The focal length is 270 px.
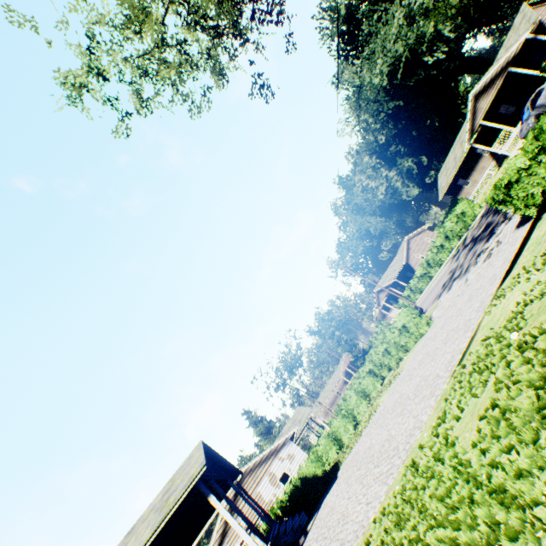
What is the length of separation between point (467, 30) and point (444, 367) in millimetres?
58187

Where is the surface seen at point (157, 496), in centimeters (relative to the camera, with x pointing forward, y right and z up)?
(1395, -591, -1145)

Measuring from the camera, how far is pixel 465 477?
271 cm

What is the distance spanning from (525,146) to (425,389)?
28.5 ft

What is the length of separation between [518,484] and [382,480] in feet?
18.4

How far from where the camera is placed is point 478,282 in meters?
12.3

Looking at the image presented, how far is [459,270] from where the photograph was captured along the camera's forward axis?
20.2 metres

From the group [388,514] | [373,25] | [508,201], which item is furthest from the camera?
[373,25]

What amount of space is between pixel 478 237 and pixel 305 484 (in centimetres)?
2276

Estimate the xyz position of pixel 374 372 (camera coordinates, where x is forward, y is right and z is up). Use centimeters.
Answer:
(2577, 962, -938)

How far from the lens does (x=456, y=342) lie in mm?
8727

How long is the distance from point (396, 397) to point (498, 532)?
11.8 m

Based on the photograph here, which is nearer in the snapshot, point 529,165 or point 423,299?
point 529,165

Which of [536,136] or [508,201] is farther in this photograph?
[508,201]

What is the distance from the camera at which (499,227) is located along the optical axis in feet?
50.5

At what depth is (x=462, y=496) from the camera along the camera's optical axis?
2.67 m

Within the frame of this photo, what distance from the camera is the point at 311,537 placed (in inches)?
382

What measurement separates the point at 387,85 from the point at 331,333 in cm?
4694

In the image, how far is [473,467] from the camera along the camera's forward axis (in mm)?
2945

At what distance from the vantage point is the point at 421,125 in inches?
1935

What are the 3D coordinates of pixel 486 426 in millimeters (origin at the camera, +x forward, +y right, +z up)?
(3051, 2388, -1711)

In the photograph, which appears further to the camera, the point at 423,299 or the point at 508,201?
the point at 423,299

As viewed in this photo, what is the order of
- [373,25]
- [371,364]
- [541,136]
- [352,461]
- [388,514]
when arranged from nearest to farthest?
1. [388,514]
2. [541,136]
3. [352,461]
4. [371,364]
5. [373,25]
